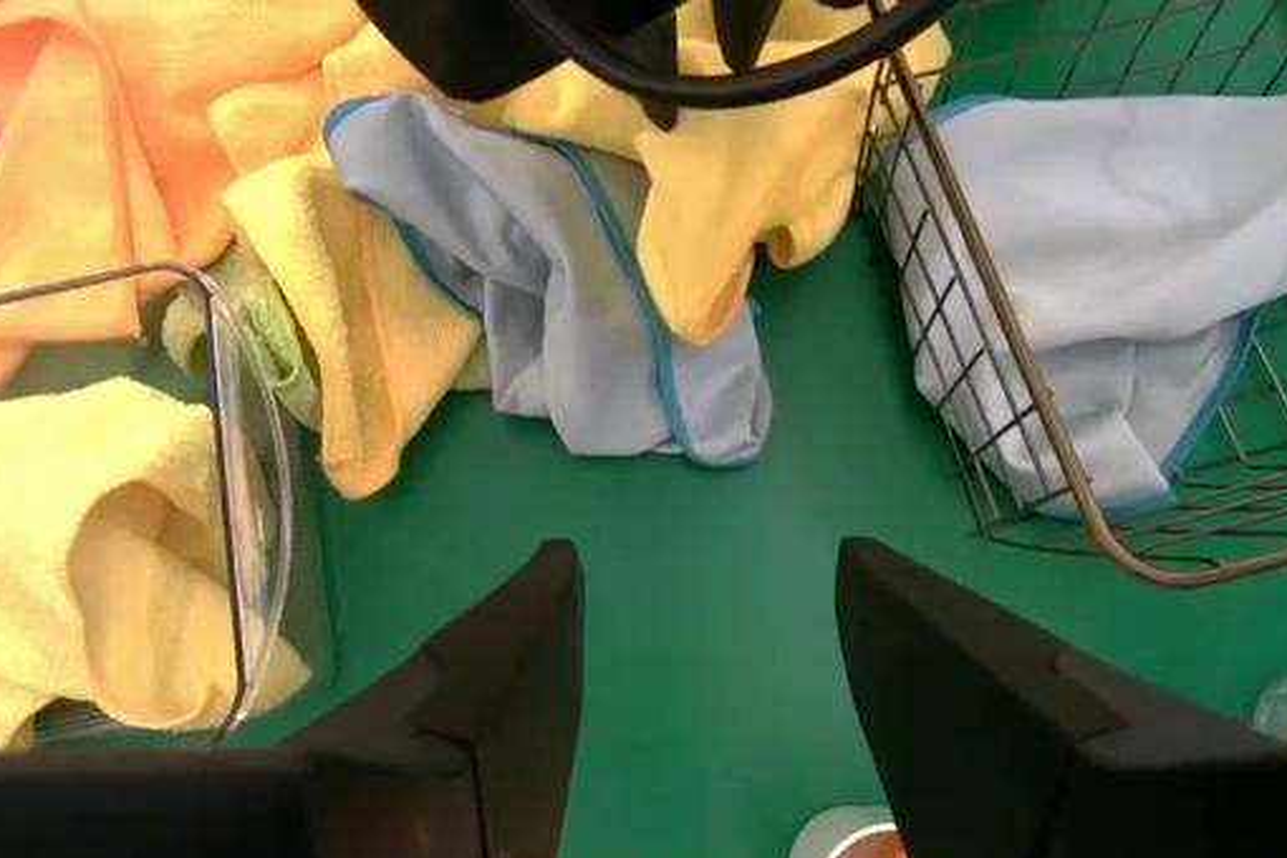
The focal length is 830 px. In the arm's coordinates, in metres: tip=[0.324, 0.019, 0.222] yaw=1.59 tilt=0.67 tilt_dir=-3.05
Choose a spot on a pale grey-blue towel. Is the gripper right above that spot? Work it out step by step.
Pale grey-blue towel: pixel (1162, 230)
Where the gripper would land: (686, 680)
Offset right in the picture ≈ 0.189 m
Offset up in the picture ≈ 0.169 m
Picture right, in the arm's axes = (cos(yaw), sin(yaw)) = (cos(1.59), sin(1.59)) = (-0.019, 1.000)
Picture up, in the arm's axes = (-sin(yaw), cos(yaw)) = (-1.000, -0.019)
Move = offset right * picture right + offset up * picture up = 0.189 * (-0.019, 1.000) + 0.169 * (-1.000, -0.019) = (-0.173, 0.186) m
Target = tip + move = (0.324, 0.019) + (-0.173, 0.186) = (0.151, 0.205) m
Length of the move = sqrt((-0.173)^2 + 0.186^2) = 0.254 m
Lined up (within 0.02 m)? 0.254 >= 0.02, so no
